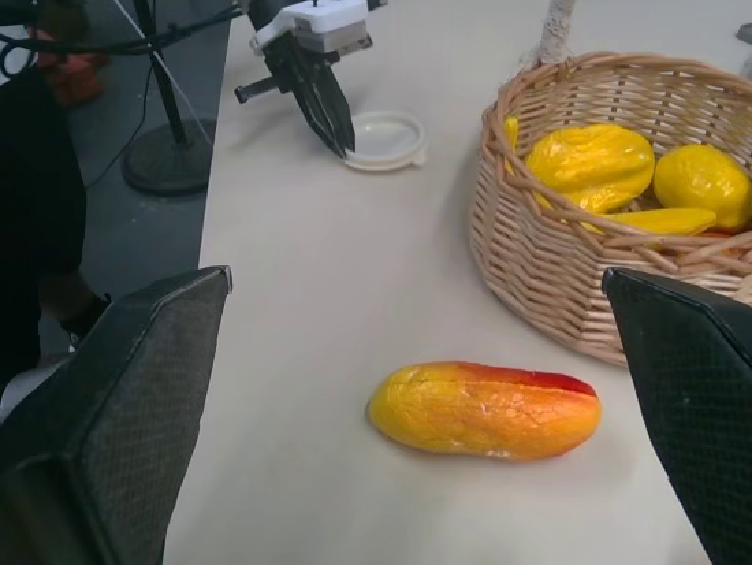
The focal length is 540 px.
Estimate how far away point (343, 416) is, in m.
0.291
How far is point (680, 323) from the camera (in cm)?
7.7
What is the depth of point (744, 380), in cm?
6.4
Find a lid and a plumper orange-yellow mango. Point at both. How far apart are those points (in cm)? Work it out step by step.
Lid: at (390, 137), depth ~ 47.8 cm
Plumper orange-yellow mango: at (472, 408), depth ~ 25.0 cm
Difference in the image plane ~ 17.1 cm
Depth difference = 47.8 - 25.0 = 22.8 cm
Distance = sqrt(difference in the image plane**2 + depth difference**2) = sqrt(17.1**2 + 22.8**2) = 28.5 cm
